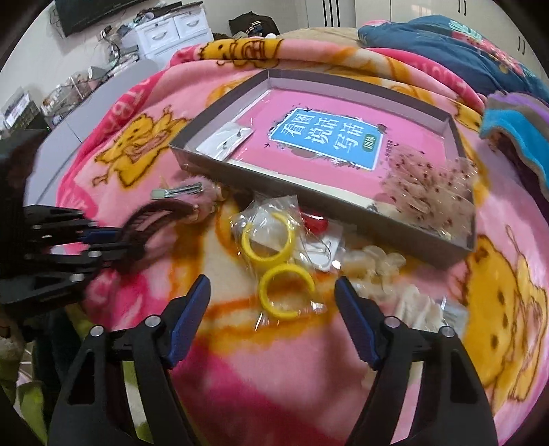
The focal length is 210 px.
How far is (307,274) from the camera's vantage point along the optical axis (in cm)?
13.2

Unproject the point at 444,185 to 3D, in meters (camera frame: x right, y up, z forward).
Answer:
(0.150, 0.036, 0.136)

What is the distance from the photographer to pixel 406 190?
0.147m

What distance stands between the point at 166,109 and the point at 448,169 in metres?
0.464

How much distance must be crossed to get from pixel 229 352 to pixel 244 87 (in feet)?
1.078

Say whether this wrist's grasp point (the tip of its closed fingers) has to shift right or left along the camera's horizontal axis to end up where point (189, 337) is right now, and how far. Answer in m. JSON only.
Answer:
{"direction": "left", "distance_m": 0.038}

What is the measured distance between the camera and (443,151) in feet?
0.650

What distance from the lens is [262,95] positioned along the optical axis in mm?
300

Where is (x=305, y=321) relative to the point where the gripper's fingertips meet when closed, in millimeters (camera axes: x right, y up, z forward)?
(21, -28, 2)

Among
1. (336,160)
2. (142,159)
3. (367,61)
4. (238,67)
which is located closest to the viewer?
(336,160)

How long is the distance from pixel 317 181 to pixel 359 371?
0.164 metres

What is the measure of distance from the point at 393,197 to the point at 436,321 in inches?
3.89

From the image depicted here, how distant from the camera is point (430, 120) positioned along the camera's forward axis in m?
0.214

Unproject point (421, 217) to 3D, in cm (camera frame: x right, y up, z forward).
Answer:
(12.1, 0.7, 14.0)

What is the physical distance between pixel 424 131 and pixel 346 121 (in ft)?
0.410

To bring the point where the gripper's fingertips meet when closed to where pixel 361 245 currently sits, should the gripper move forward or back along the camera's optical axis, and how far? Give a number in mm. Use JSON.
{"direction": "forward", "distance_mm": 26}

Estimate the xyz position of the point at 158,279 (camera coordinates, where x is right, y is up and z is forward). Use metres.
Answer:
(-0.098, -0.046, 0.157)

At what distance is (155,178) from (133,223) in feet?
0.340

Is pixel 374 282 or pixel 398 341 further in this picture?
pixel 374 282

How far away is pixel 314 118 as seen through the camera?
0.245 metres

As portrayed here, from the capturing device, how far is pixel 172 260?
6.55 inches

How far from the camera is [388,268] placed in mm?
120

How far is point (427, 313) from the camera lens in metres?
0.092

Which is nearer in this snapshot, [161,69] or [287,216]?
[287,216]

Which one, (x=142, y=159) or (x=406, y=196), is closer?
(x=406, y=196)

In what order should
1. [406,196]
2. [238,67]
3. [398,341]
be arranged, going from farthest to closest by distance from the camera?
[238,67]
[406,196]
[398,341]

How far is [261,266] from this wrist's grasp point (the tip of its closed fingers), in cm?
1.5
